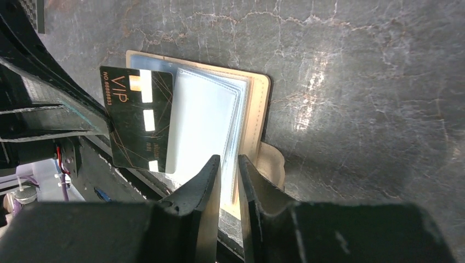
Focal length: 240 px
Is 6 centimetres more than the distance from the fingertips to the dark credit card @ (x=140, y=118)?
No.

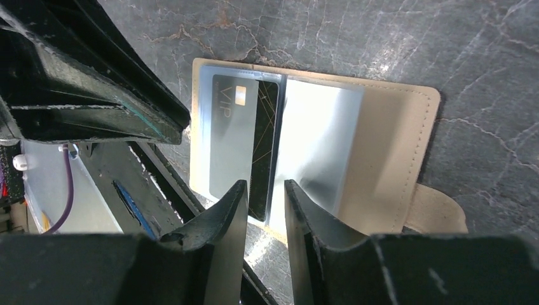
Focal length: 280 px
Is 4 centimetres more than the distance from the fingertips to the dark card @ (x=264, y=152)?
Yes.

